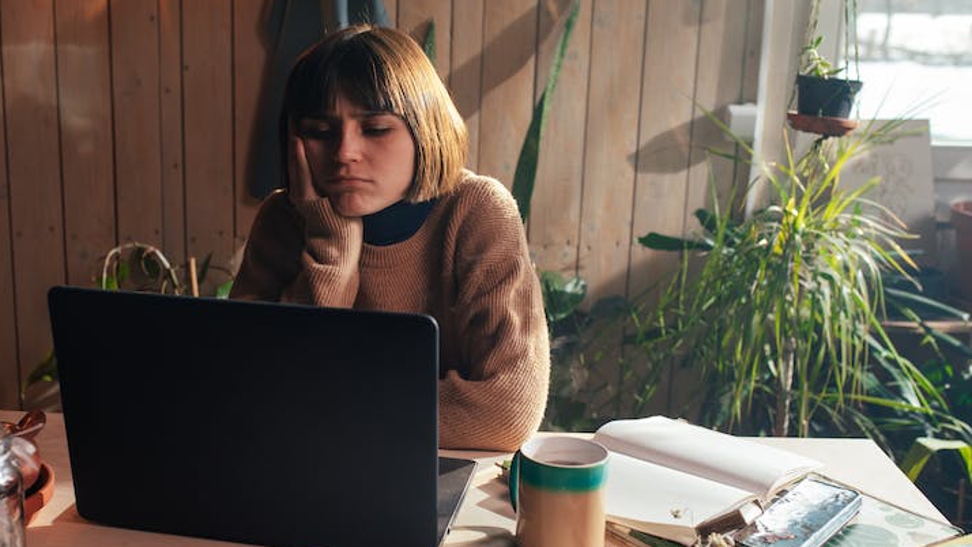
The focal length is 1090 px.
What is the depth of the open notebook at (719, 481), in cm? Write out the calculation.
Edge pixels: (593, 436), (790, 486)
True span ≈ 23.9 cm
Span in pixels = √((790 − 593)² + (486 − 436)²) = 203 px
Distance from the camera = focal length × true span ÷ span in pixels = 1090 × 23.9 ÷ 203 = 128.3 cm
